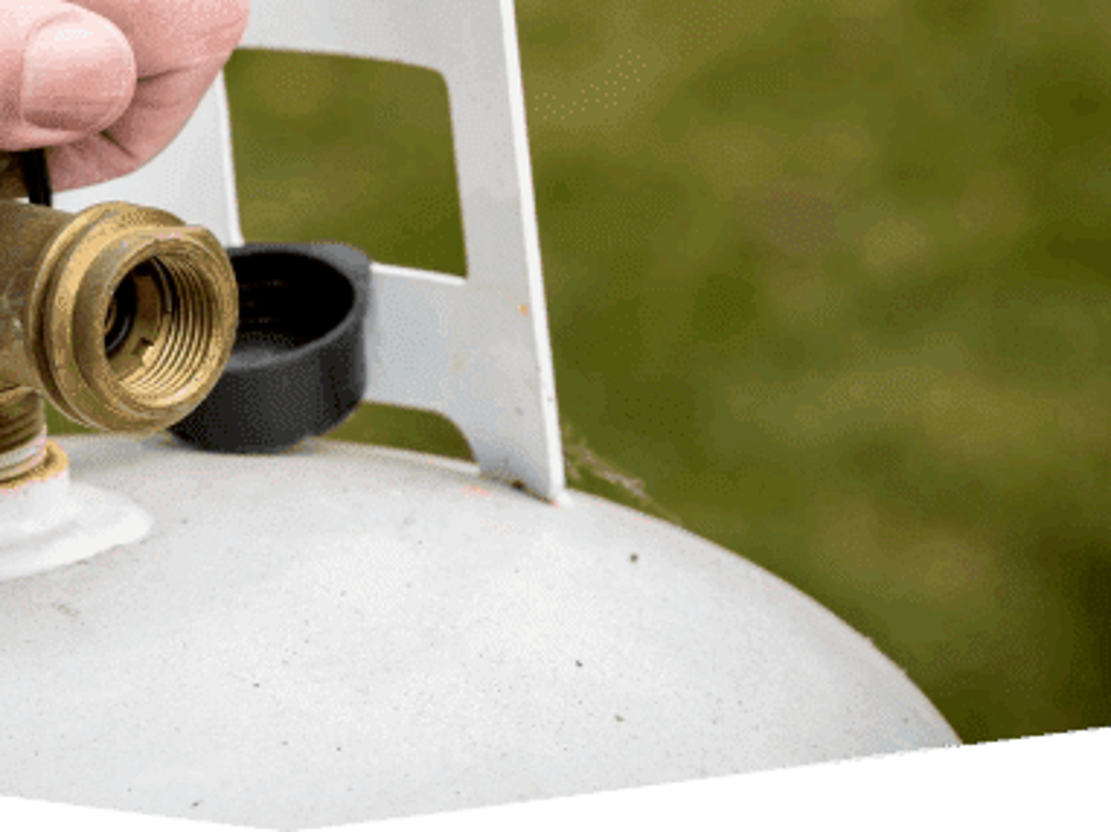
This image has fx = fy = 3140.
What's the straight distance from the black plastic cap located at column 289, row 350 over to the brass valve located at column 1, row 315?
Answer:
11.1cm
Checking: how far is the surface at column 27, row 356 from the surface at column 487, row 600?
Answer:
9.0cm
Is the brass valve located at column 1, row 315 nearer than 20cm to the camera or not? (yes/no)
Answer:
no
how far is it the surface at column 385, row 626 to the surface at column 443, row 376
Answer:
7.5cm
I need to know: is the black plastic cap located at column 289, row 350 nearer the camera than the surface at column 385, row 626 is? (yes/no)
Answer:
no
